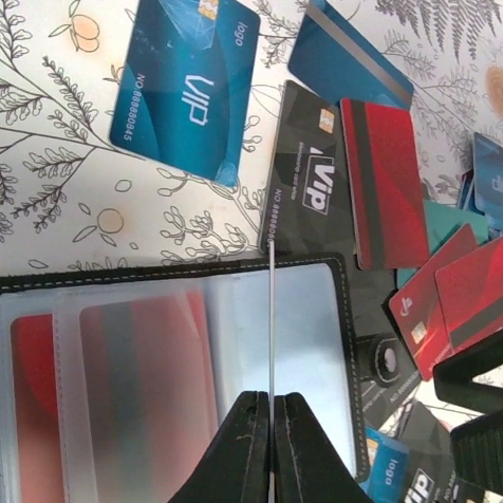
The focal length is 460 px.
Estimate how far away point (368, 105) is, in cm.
24.1
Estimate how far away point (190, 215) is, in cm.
17.7
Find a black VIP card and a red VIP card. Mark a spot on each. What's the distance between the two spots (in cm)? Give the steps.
Black VIP card: pixel (306, 222), depth ≈ 20.9 cm
Red VIP card: pixel (378, 131), depth ≈ 24.3 cm
Difference across the image ≈ 6.5 cm
Depth difference = 24.3 - 20.9 = 3.4 cm
Total distance = √(difference across the image² + depth difference²) = √(6.5² + 3.4²) = 7.3 cm
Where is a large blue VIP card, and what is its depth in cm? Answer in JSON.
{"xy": [179, 116], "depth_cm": 17.9}
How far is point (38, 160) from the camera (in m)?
0.148
